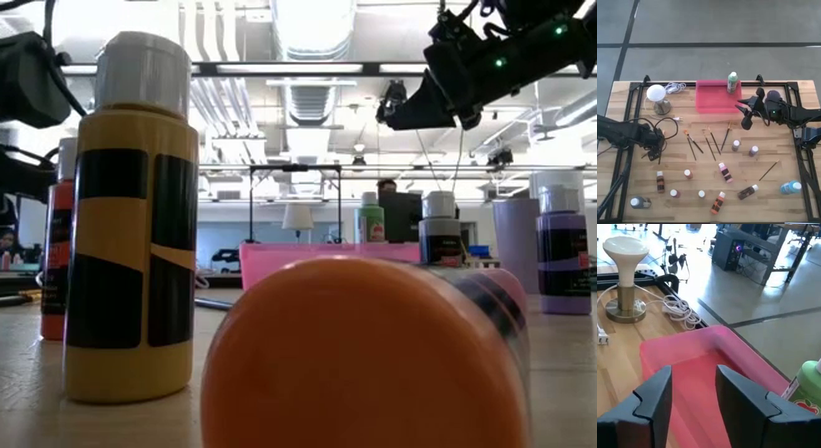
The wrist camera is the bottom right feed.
Tool tip moves 670 millimeters along its heading. Still short of the pink tray at [696, 351] afterwards?
=> no
Give the vertical distance between the gripper's pointing direction and the green bottle at [816, 384] in the hand-mounted camera view.
=> Looks like 72 millimeters down.
What is the projected distance from the fingertips to the green bottle at [816, 384] along the approach direction?
=> Roughly 105 millimeters ahead of the tips.
how far is the green bottle at [816, 384] off the gripper centerline, left or right?
=> It comes to 142 millimeters right.
